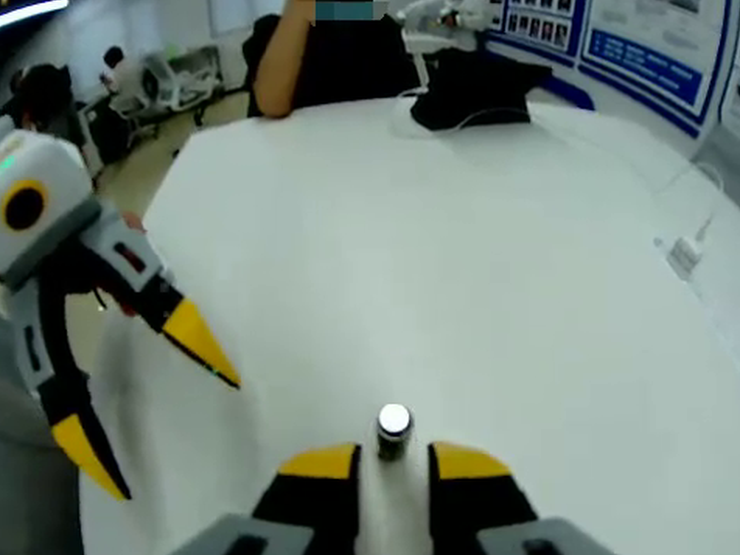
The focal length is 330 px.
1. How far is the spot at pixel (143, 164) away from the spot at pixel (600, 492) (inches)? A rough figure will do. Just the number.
138
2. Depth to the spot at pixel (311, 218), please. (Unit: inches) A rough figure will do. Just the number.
12
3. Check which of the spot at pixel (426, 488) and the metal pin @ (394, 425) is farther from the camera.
spot at pixel (426, 488)
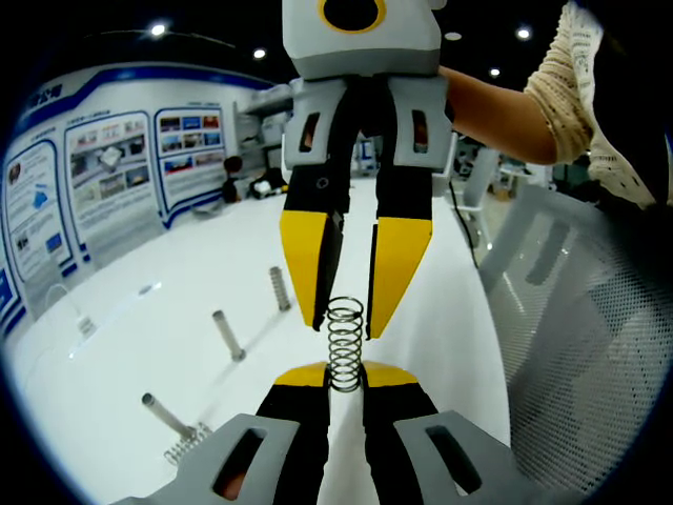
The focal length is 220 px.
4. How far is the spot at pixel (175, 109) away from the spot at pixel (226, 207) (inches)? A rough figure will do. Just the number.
64
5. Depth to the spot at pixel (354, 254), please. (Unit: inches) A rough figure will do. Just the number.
16
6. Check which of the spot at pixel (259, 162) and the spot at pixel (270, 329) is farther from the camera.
spot at pixel (259, 162)
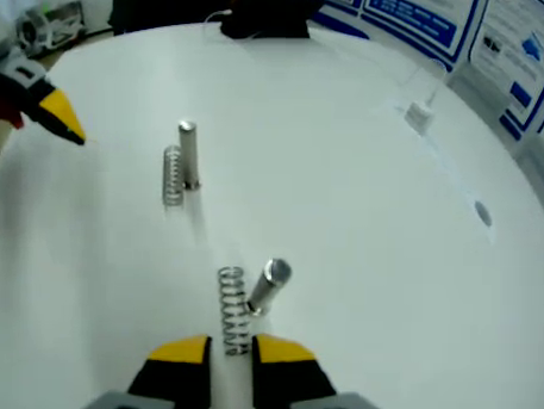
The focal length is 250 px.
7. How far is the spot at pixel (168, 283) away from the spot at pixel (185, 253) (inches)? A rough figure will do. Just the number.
1
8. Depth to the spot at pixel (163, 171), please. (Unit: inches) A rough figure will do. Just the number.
7
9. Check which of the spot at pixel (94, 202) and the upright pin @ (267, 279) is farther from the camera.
spot at pixel (94, 202)
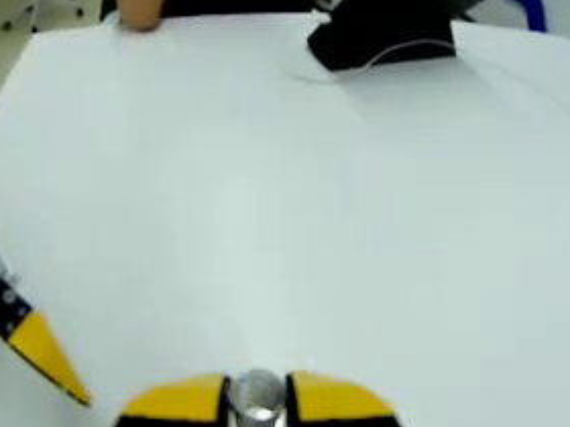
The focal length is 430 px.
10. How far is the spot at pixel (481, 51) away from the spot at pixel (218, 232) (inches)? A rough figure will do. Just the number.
21
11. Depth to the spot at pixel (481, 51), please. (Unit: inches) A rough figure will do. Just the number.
24
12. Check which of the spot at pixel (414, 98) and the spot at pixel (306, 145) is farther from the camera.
spot at pixel (414, 98)
